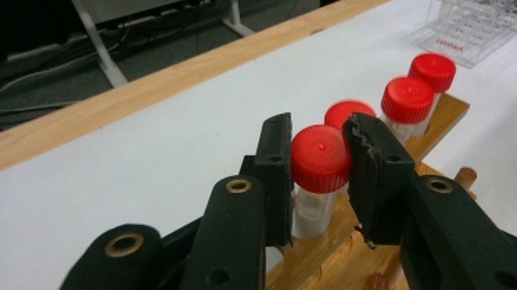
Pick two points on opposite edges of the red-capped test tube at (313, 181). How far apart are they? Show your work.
Real span ≈ 1.4 cm
Edges: (295, 181), (345, 181)
Span in the image = 345 - 295 = 50 px
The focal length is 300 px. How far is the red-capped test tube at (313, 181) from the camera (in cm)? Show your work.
Depth = focal length × real span / span in the image = 300 × 1.4 / 50 = 8.4 cm
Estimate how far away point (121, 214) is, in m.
0.238
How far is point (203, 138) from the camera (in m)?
0.298
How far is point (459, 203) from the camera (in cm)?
6.4
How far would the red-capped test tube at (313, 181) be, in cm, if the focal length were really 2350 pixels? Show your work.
Depth = focal length × real span / span in the image = 2350 × 1.4 / 50 = 65.8 cm
